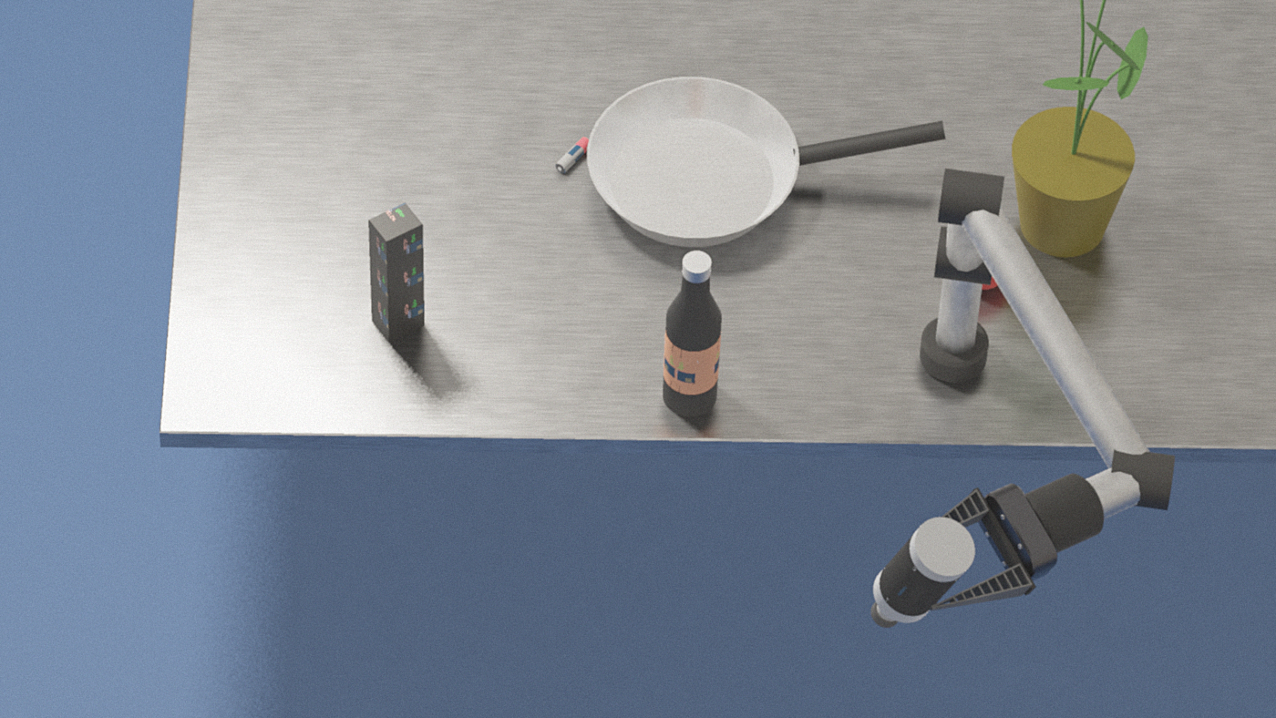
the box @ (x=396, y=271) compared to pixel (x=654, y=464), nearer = box @ (x=396, y=271)
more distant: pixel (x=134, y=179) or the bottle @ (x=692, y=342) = pixel (x=134, y=179)
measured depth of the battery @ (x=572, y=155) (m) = 5.34
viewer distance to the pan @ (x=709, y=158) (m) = 5.35
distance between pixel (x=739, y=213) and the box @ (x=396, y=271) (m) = 0.44
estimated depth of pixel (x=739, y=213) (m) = 5.30
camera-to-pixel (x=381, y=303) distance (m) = 5.14
